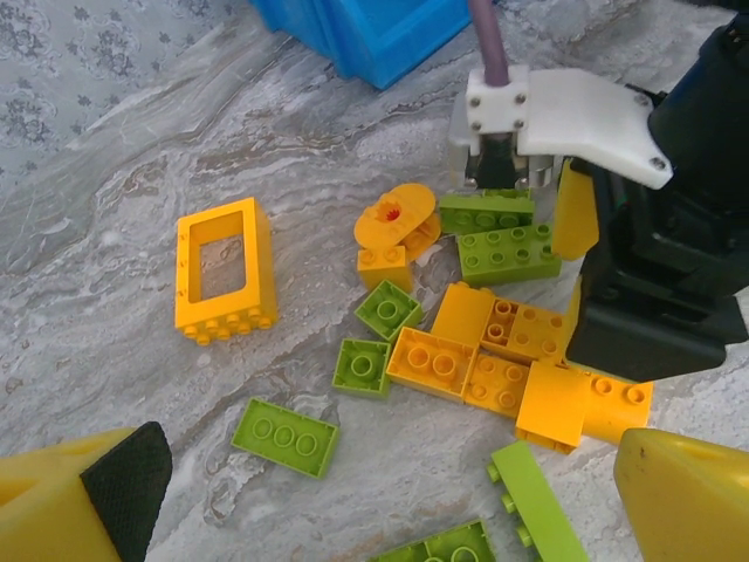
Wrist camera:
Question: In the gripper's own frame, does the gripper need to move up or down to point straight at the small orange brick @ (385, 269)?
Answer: Down.

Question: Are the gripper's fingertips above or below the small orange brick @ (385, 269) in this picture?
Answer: Below.

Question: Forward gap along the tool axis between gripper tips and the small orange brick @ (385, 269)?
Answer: 8.0 inches.

